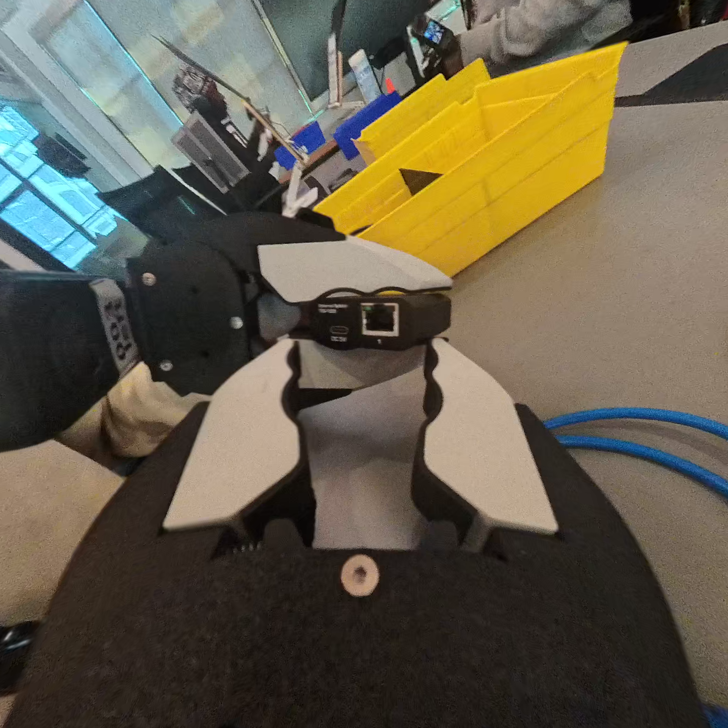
front-most of the grey table @ (610, 315), the switch @ (384, 321):
The switch
range to the surface at (66, 7):
315.0 cm
sensor-to-surface at (485, 184) distance:
28.4 cm
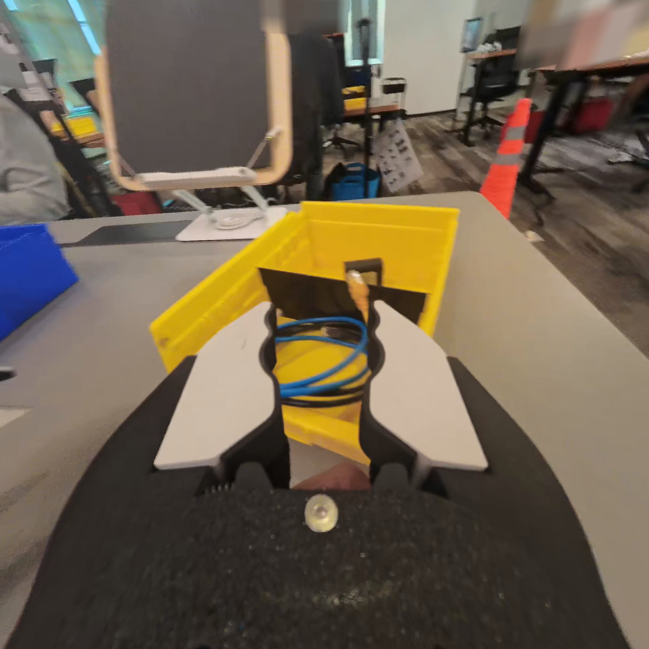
front-most of the black divider @ (309, 295), the orange cone @ (509, 154):
The black divider
range to the surface at (0, 254):
38.4 cm
sensor-to-white stand @ (232, 224) distance:
61.2 cm
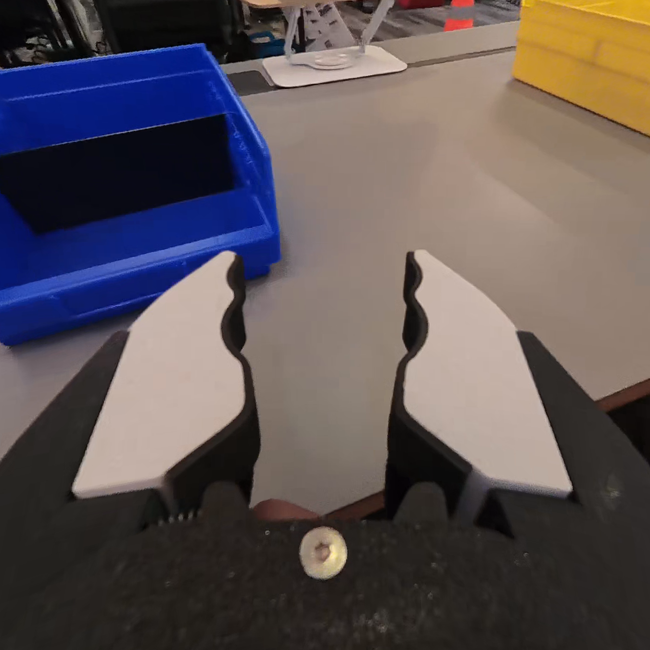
front-most of the surface at (364, 357), the single silver hex-socket screw @ (323, 552):
The single silver hex-socket screw @ (323, 552)
range to the surface at (59, 361):
26.1 cm
sensor-to-surface at (118, 293) distance:
24.9 cm
